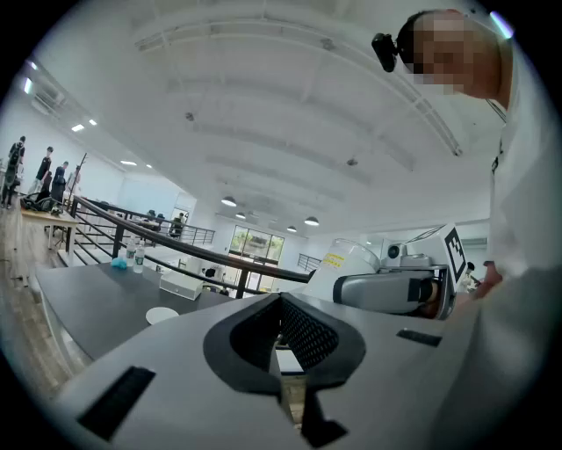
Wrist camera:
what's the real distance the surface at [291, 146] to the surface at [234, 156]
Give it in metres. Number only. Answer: 2.00
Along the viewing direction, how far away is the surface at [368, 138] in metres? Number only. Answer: 2.20
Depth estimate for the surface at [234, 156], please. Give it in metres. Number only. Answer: 3.96
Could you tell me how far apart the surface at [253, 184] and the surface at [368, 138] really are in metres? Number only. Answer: 4.23
